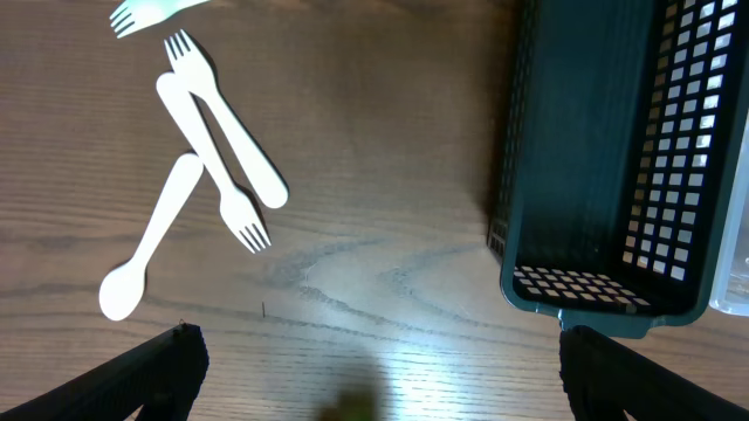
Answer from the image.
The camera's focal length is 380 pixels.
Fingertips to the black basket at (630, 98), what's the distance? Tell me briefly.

Around 12.4 in to the black basket.

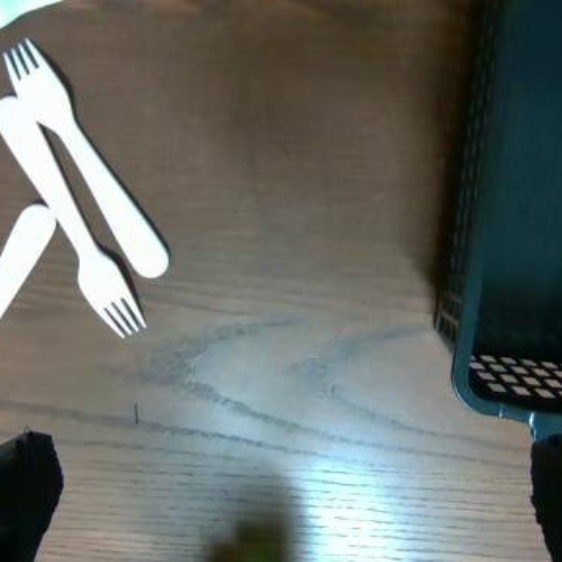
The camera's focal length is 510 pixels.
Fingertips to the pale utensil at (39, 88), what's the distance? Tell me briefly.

Around 11.6 in to the pale utensil at (39, 88).

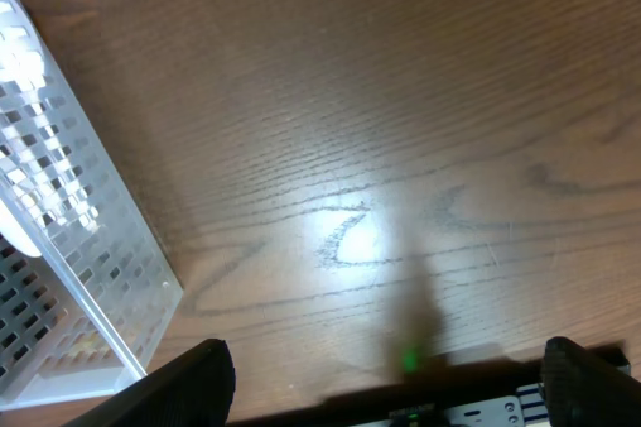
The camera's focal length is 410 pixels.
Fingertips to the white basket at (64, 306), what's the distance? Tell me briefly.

Around 14.8 in to the white basket.

